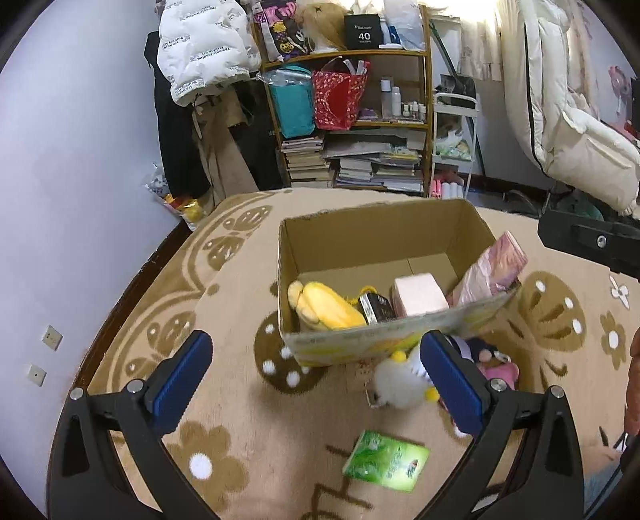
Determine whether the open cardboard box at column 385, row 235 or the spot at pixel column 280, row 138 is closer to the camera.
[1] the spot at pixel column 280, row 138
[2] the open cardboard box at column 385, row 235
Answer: 2
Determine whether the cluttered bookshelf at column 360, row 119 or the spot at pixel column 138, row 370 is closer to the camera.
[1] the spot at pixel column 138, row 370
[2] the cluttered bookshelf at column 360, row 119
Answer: 1
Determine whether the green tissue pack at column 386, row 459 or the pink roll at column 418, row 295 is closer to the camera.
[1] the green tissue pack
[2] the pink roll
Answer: 1
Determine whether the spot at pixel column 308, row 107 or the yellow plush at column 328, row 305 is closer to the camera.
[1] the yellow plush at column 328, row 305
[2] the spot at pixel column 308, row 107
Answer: 1
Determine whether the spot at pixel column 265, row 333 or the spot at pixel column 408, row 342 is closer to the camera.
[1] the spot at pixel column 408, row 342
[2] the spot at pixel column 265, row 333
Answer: 1
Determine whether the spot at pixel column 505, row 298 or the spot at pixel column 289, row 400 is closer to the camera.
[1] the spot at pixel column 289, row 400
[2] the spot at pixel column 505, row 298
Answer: 2
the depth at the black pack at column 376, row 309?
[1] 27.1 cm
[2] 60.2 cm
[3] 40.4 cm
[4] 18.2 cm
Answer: 1
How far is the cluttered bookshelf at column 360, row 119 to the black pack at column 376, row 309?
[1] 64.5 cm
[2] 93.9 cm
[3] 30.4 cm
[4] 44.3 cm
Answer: 2
